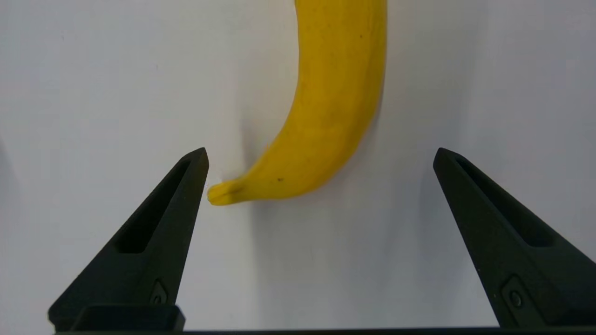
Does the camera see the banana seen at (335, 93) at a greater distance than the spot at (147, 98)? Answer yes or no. no
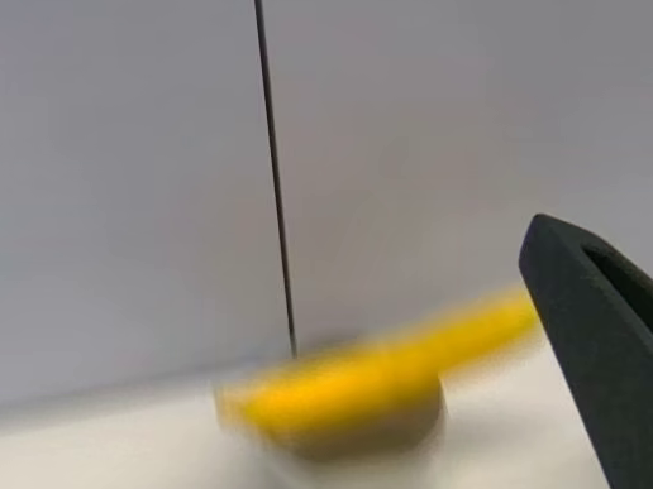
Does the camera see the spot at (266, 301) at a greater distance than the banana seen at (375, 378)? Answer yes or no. yes
